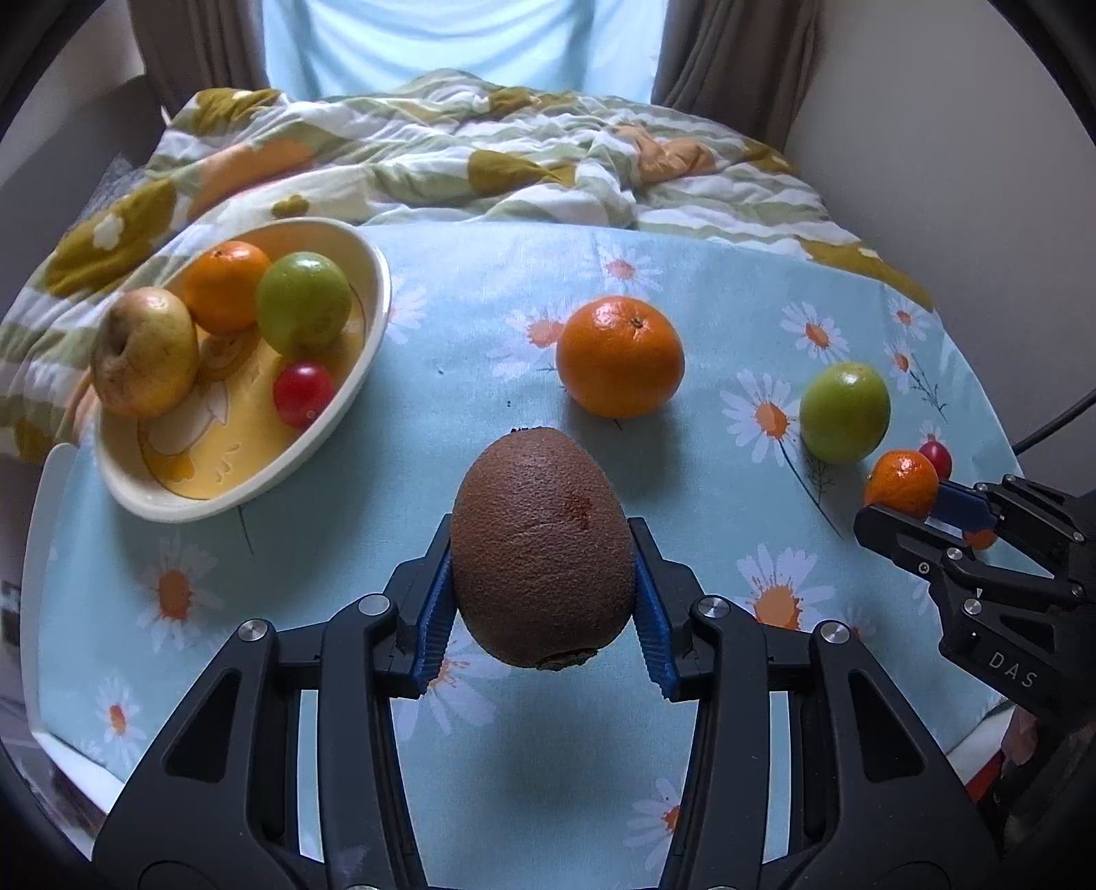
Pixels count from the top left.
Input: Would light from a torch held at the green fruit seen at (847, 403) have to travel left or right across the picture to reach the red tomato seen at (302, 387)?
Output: Left.
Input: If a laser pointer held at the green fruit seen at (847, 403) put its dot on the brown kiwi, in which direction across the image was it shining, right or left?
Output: Left.
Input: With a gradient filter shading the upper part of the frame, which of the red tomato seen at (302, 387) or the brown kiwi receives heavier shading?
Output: The red tomato.
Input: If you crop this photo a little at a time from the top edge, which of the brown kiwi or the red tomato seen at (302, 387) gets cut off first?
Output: The red tomato.
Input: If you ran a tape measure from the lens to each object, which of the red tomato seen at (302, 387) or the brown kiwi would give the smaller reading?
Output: The brown kiwi.
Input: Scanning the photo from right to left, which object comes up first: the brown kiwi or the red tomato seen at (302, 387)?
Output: The brown kiwi.
